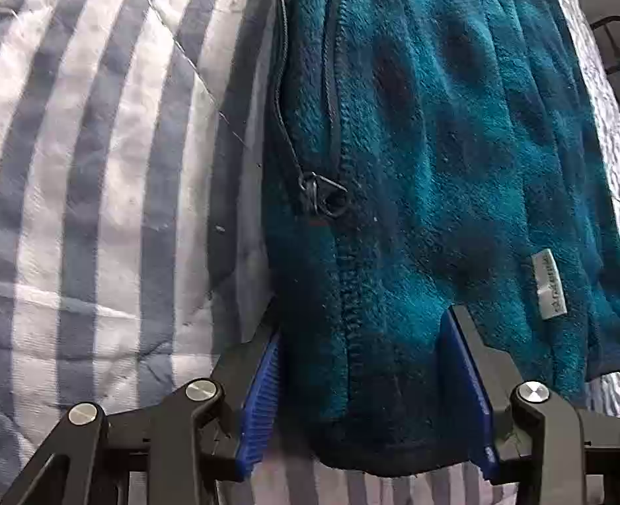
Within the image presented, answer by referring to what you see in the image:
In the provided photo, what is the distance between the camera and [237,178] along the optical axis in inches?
5.33

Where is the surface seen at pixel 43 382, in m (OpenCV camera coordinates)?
(-0.075, 0.038, 0.091)

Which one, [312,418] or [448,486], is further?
[448,486]

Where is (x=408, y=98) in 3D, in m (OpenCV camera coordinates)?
(0.033, -0.052, 0.128)

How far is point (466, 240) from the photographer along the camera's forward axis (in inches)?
5.54

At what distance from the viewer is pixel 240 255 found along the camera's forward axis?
0.133 metres

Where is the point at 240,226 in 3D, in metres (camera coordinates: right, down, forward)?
(-0.023, -0.009, 0.134)

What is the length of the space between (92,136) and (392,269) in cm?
9.9

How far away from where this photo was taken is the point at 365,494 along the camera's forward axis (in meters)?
0.143

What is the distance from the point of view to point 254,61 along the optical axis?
5.60 inches

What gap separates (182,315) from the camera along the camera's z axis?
118mm

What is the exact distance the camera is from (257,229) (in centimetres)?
13.7

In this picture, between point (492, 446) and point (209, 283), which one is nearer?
point (492, 446)

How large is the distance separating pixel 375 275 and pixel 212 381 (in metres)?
0.054

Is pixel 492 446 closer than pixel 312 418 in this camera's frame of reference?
Yes

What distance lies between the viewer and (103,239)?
0.349 feet

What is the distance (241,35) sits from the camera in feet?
0.456

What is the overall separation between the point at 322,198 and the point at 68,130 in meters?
0.079

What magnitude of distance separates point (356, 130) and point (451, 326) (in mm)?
64

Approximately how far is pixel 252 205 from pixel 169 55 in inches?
2.39

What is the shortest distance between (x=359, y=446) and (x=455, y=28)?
7.03 inches

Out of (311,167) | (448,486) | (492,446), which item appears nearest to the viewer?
(492,446)

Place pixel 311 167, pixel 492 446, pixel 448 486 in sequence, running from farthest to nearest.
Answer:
pixel 448 486 → pixel 311 167 → pixel 492 446
